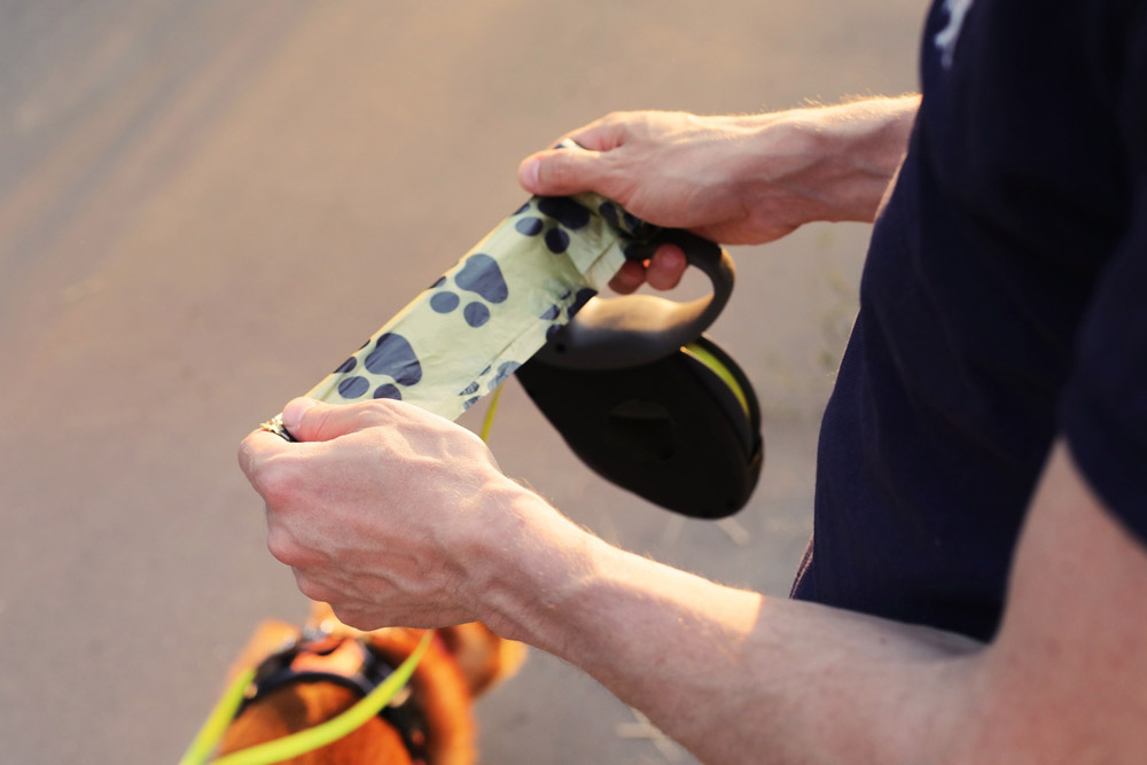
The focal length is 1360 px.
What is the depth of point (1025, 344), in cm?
46.4
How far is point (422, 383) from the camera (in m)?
0.637
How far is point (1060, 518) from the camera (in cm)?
41.9
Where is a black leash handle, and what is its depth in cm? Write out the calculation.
Location: (645, 315)
Edge pixels: (555, 366), (732, 260)
Size in pixels = √((732 - 555)² + (366 - 260)²) = 206 px
Physical size ≈ 11.0 cm
Distance = focal length · physical size / size in pixels = 1360 · 11.0 / 206 = 72.6 cm
